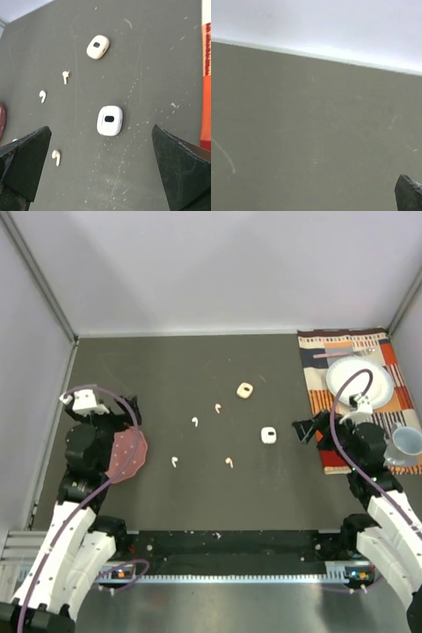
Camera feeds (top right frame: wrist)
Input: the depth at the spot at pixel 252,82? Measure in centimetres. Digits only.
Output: 55.5
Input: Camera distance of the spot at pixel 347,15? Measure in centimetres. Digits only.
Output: 61.3
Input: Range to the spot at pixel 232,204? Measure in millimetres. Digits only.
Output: 392
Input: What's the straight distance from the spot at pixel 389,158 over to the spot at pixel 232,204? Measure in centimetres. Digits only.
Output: 24.5
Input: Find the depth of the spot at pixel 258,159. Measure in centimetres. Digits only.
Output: 44.9
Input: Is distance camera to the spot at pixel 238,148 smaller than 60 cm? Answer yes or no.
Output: yes
